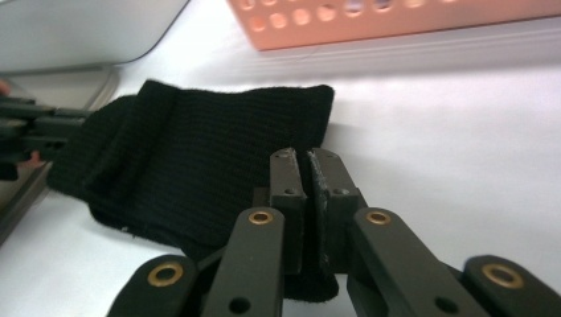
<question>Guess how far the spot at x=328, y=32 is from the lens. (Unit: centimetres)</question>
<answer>roughly 17 centimetres</answer>
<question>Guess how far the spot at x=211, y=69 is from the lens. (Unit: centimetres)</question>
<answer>roughly 21 centimetres</answer>
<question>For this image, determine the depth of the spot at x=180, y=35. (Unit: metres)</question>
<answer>roughly 0.27 metres</answer>
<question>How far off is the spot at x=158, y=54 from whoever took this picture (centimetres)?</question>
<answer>roughly 26 centimetres</answer>
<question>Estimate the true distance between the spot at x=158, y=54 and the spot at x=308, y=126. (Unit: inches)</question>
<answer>roughly 8 inches</answer>
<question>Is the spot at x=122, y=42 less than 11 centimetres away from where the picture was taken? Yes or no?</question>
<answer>no</answer>
